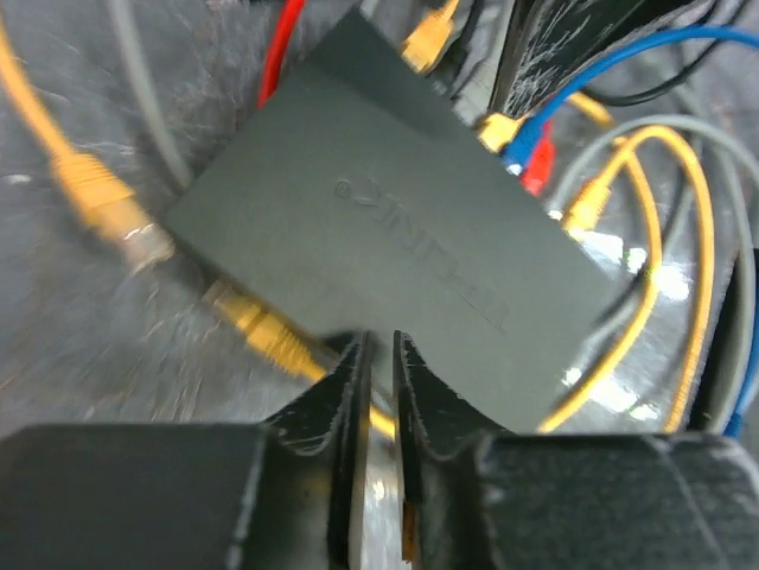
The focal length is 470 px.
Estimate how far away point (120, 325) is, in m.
0.161
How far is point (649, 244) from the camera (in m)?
0.259
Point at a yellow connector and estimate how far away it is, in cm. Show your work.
Pixel: (422, 46)
Edge pixels: (419, 23), (445, 42)
Size in the image = √((445 - 419)² + (42 - 23)²) = 32 px
Actual size ≈ 1.2 cm
Depth = focal length × actual size / size in the image = 470 × 1.2 / 32 = 17.6 cm
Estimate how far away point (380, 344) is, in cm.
15.6
